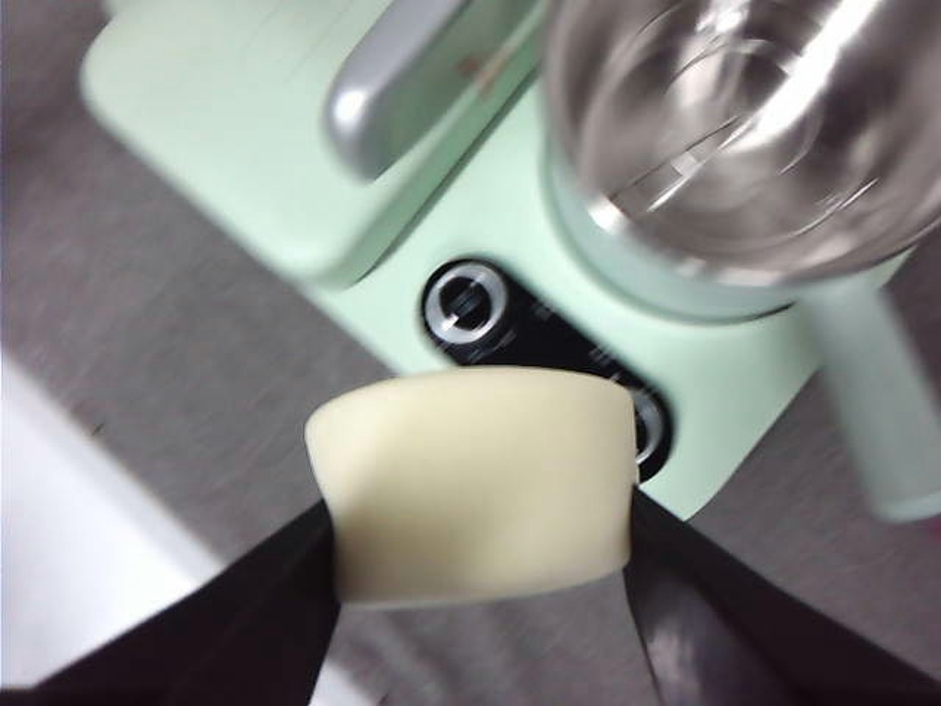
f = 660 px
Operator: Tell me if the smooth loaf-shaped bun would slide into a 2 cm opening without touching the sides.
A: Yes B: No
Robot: B
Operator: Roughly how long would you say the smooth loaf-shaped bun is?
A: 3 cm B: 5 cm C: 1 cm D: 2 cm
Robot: B
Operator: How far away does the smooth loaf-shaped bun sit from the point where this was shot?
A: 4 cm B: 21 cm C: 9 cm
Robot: C
